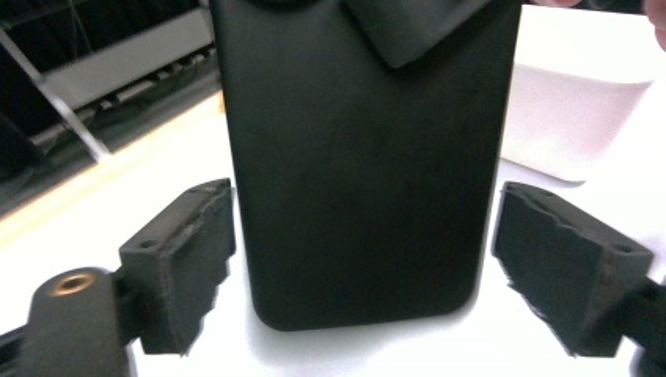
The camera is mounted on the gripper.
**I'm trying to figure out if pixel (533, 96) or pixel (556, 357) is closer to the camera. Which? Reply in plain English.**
Pixel (556, 357) is nearer.

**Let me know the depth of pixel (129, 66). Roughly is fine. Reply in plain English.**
It's 1487 mm away.

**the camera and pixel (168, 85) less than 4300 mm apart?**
Yes.

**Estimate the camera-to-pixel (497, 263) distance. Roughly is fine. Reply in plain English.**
The camera is 239 mm from pixel (497, 263).

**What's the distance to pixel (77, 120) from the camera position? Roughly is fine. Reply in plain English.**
Maybe 1413 mm.

